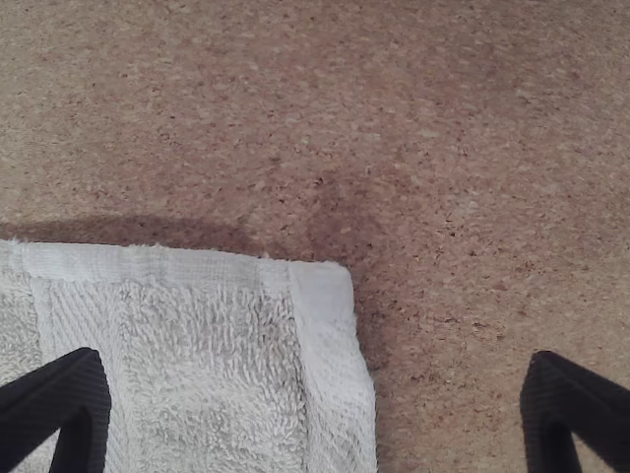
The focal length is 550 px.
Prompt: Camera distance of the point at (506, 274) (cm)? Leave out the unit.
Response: 11.6

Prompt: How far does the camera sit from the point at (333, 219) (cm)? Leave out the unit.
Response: 11.6

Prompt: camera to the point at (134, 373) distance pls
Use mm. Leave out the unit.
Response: 123

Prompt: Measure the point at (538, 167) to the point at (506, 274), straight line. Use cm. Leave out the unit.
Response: 2.5

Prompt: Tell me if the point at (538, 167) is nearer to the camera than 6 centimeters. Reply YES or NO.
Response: NO.

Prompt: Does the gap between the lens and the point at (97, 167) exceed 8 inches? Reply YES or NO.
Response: NO.

